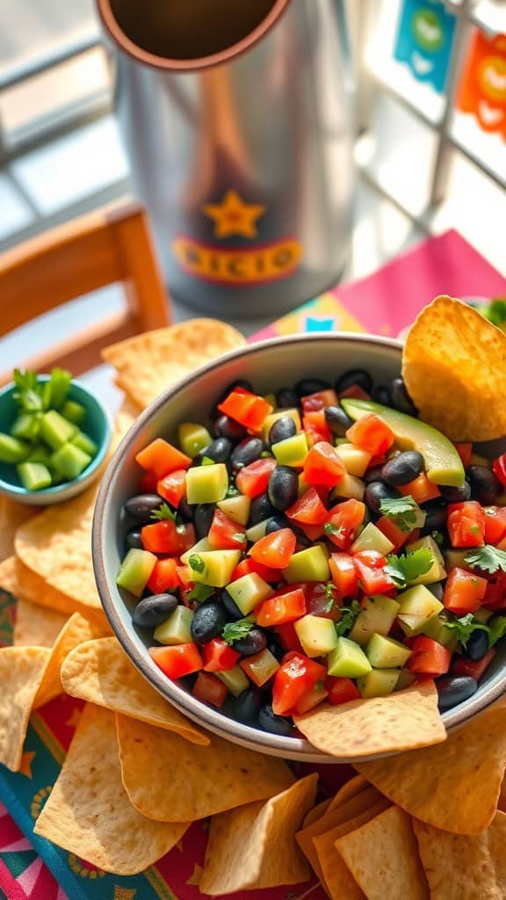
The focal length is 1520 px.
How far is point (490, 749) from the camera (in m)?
0.55
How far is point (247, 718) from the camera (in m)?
0.56
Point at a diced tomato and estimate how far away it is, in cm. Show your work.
Pixel: (294, 682)
Edges: (273, 710), (314, 661)
Apparent span = √((314 - 273)² + (710 - 661)²) = 64 px
Real span ≈ 2.3 cm
Depth = focal length · real span / apparent span = 1520 · 2.3 / 64 = 54.6 cm
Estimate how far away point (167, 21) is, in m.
0.68
